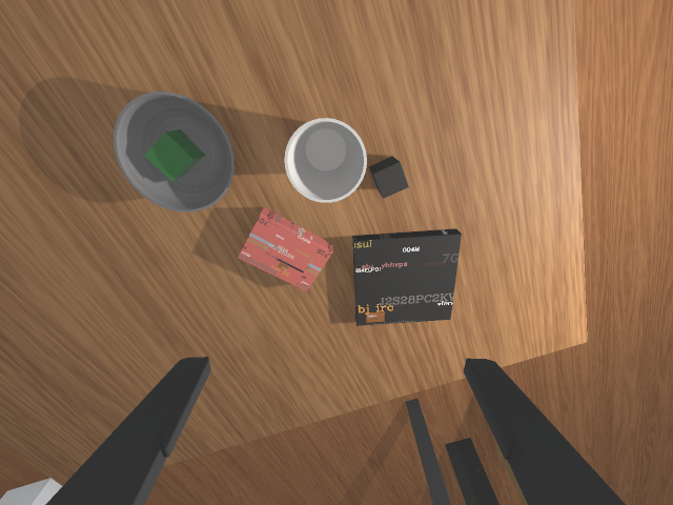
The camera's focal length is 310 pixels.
**What's the range from the camera to the bowl located at 198,127?**
375 mm

**The box located at 285,249 — depth?**
423 mm

**What depth would a depth sensor at the camera report for the cup located at 325,160?**
397 mm

